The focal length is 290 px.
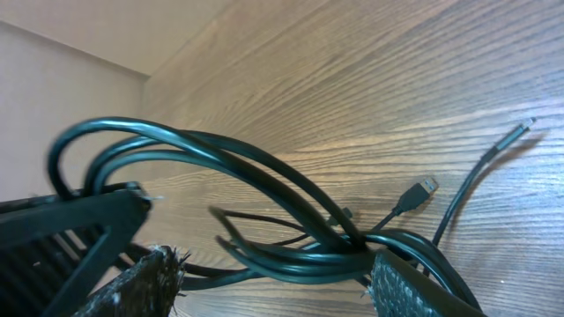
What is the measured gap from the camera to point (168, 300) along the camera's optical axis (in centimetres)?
8.2

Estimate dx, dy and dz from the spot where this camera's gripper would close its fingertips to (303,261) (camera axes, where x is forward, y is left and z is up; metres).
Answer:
(0.025, -0.010, -0.009)

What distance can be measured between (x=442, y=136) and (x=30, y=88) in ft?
3.360

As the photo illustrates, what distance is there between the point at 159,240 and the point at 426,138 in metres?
0.651

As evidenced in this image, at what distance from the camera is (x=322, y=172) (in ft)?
1.201

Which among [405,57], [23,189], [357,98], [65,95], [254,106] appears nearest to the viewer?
[405,57]

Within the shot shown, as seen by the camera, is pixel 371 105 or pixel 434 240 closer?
pixel 434 240

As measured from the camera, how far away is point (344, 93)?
0.363 m

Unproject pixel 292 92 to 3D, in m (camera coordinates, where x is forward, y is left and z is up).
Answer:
(0.434, -0.019, 0.098)

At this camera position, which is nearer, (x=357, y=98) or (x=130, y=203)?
(x=130, y=203)

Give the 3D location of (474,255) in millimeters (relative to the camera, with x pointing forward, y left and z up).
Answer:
(236, -162, -82)

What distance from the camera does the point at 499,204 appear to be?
0.753ft

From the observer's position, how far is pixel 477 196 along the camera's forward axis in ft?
0.792

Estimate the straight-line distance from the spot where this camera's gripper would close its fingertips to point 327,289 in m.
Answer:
0.273

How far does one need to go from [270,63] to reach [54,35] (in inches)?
27.68

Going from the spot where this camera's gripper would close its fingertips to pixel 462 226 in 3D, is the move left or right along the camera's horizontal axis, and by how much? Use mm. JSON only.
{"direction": "right", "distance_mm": 158}

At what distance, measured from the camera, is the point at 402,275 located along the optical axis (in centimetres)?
7.4

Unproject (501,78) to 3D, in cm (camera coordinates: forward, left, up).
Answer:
(24.2, -19.0, 6.7)

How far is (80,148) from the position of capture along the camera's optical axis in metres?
0.860

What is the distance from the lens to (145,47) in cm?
82.3

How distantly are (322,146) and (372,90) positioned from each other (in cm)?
9.2

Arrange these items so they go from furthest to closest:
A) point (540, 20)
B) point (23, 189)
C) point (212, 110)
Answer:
point (23, 189) > point (212, 110) > point (540, 20)

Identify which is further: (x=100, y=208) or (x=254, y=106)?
(x=254, y=106)

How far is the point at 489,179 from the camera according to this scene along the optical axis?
23.7cm

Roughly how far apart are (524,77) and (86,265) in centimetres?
31.8

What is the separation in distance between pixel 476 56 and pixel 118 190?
0.303 meters

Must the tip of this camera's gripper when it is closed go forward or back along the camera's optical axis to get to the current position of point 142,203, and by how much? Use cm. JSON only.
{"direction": "forward", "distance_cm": 2.4}
